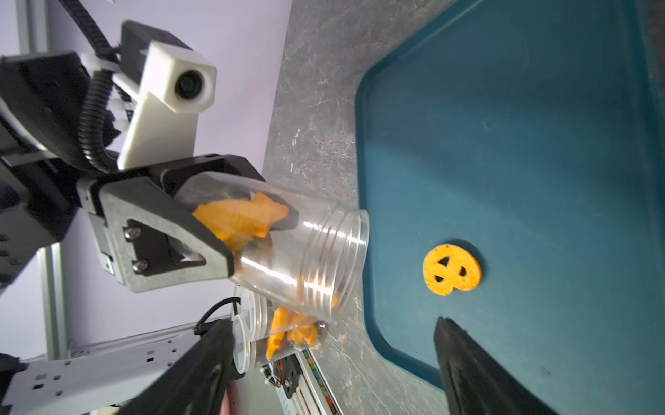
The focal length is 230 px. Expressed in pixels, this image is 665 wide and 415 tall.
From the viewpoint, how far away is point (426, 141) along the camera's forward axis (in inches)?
8.86

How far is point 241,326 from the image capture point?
0.291 m

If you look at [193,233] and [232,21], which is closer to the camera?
[193,233]

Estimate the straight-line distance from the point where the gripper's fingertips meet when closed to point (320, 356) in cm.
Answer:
31.9

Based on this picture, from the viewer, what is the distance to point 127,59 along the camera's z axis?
0.130 m

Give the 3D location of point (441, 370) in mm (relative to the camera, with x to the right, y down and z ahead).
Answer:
(41, 61, 90)

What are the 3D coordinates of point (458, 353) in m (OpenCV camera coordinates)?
(0.041, 0.046, 0.076)

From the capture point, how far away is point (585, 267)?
0.454 feet

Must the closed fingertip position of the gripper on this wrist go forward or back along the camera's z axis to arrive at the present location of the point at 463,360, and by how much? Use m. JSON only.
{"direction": "back", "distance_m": 0.022}

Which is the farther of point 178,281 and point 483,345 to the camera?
point 483,345

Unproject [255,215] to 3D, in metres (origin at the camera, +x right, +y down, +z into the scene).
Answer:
(-0.045, 0.007, 0.132)

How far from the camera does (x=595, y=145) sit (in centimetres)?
13.7

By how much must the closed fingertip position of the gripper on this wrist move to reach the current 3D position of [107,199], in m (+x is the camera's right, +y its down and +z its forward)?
(-0.120, -0.052, 0.027)

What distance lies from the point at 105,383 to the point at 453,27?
55.2 cm

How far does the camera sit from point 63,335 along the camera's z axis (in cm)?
50.9

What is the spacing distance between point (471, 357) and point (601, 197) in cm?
13.8

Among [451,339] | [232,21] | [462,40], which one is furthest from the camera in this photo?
[232,21]

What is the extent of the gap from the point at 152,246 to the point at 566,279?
0.251 metres

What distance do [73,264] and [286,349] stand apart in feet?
1.722

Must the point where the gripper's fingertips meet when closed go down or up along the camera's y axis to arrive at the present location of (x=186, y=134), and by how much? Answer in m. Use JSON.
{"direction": "up", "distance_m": 0.092}

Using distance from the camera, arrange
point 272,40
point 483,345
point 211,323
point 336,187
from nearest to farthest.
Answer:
point 483,345
point 336,187
point 211,323
point 272,40

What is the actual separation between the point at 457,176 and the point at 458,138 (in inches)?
1.22

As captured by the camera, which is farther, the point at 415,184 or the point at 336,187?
the point at 336,187

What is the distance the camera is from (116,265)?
5.27 inches

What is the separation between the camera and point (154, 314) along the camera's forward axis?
0.624m

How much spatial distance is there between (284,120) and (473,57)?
0.380 m

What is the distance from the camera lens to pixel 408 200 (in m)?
0.239
